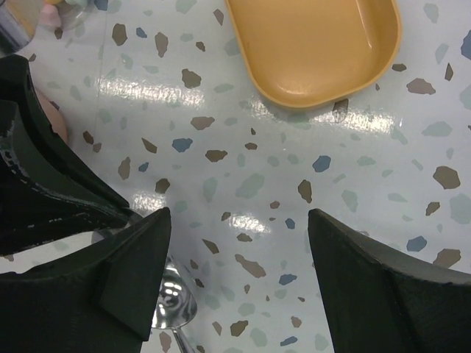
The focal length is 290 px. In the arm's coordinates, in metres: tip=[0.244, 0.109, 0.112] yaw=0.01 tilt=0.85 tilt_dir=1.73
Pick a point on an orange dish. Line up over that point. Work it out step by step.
Orange dish: pixel (316, 51)
Going straight down, the gripper lands at: (259, 197)
Offset right in the picture: about 0.046 m
Offset up in the picture: about 0.118 m
Picture right, in the arm's axes = (cos(yaw), sin(yaw)) = (cos(0.01), sin(0.01)) = (1.000, 0.010)
Picture up, in the arm's axes = (-sin(yaw), cos(yaw)) = (-0.010, 1.000)
Move = offset right * picture right + offset up * picture up = 0.046 * (1.000, 0.010) + 0.118 * (-0.010, 1.000) = (0.045, 0.118) m
Target = tip + move = (0.244, 0.109) + (0.045, 0.118) = (0.289, 0.227) m
Distance to move = sqrt(0.045^2 + 0.118^2) = 0.126 m
Lined up before the move (within 0.02 m)? 0.126 >= 0.02, so no
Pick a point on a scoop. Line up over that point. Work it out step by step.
Scoop: pixel (171, 304)
Going straight down, the gripper lands at: (259, 197)
Offset right in the picture: about -0.074 m
Offset up in the picture: about -0.091 m
Picture right, in the arm's axes = (cos(yaw), sin(yaw)) = (cos(0.01), sin(0.01)) = (1.000, 0.010)
Picture up, in the arm's axes = (-sin(yaw), cos(yaw)) = (-0.010, 1.000)
Move = offset right * picture right + offset up * picture up = -0.074 * (1.000, 0.010) + (-0.091) * (-0.010, 1.000) = (-0.073, -0.092) m
Target = tip + move = (0.244, 0.109) + (-0.073, -0.092) = (0.171, 0.017) m
Distance to move = sqrt((-0.073)^2 + (-0.092)^2) = 0.117 m
Lined up before the move (within 0.02 m)? 0.117 >= 0.02, so no
